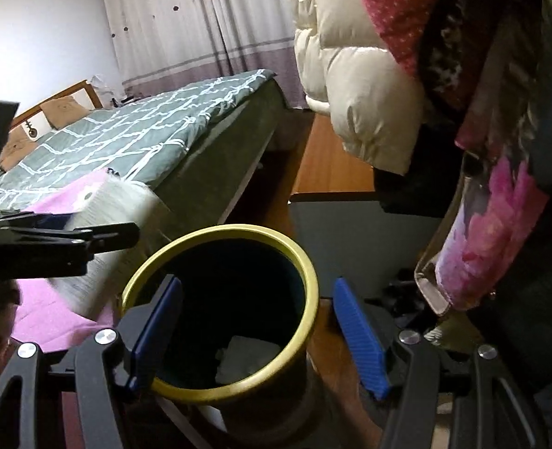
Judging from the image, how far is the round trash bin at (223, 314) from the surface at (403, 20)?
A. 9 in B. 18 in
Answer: B
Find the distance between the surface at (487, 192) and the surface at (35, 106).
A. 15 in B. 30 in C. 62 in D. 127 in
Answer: D
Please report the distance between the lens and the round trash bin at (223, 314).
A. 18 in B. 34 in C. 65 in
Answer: A
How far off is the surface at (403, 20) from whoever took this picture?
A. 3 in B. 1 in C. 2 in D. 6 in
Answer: D
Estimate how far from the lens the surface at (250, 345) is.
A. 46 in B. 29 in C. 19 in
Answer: C
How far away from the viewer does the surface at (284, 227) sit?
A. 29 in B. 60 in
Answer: B
